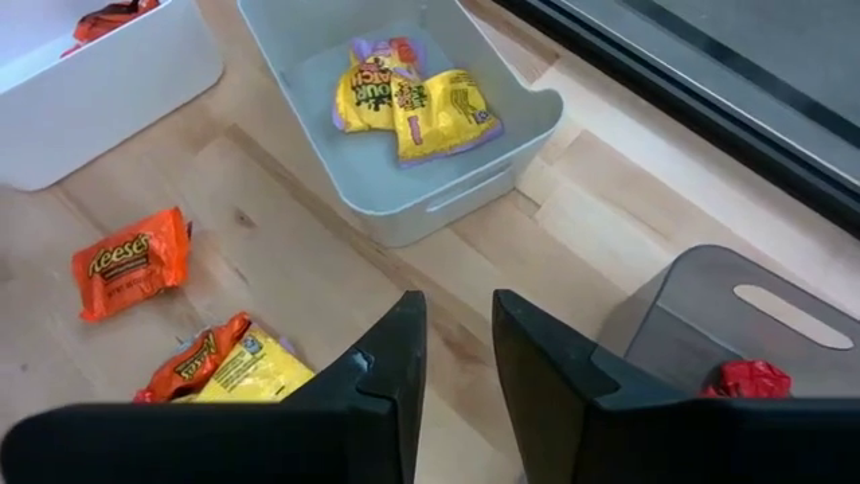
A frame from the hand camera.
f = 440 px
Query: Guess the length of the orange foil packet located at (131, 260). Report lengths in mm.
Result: I'd put the orange foil packet located at (131, 260) at 80mm.
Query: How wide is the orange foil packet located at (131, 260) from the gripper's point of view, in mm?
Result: About 47mm across.
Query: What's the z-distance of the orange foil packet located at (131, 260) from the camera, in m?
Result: Roughly 0.28m from the viewpoint.
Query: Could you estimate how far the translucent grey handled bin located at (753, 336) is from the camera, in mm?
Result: It's 256mm away.
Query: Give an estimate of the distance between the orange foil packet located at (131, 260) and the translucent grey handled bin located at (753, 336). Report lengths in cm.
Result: Somewhere around 39cm.
